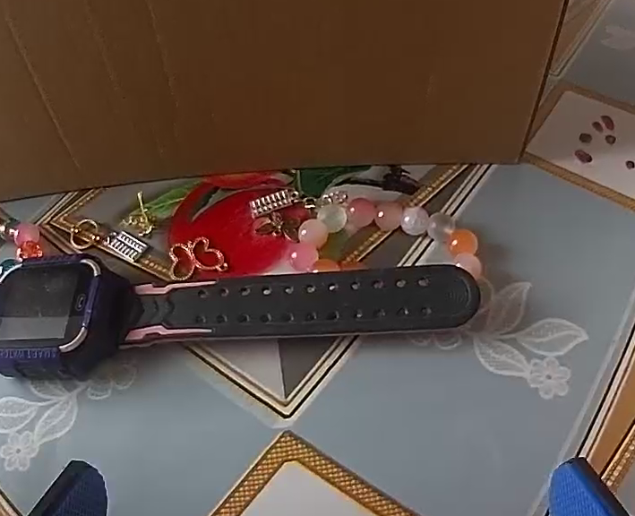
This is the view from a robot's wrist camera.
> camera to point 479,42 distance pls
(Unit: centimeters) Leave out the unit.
16.0
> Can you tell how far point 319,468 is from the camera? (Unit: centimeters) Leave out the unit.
13.8
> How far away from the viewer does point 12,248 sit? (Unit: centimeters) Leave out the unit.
19.4
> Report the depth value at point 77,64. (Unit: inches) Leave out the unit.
6.3
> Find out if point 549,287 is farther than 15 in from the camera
No.
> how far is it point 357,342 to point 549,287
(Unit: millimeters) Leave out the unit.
67
